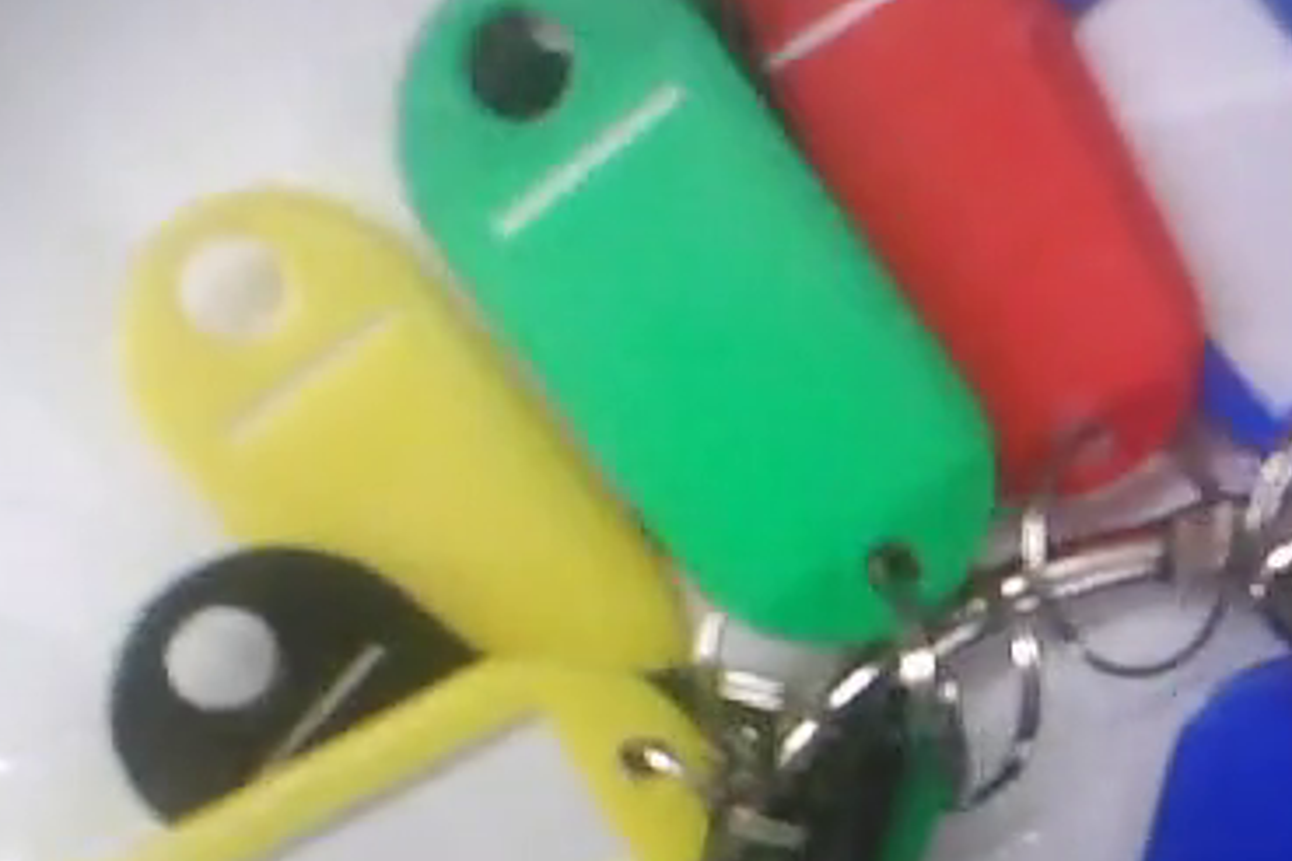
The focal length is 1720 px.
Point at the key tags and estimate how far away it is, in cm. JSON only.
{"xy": [695, 306], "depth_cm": 10.6}
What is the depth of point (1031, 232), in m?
0.112
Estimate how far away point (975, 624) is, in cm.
11.7
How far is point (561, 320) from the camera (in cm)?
10.7
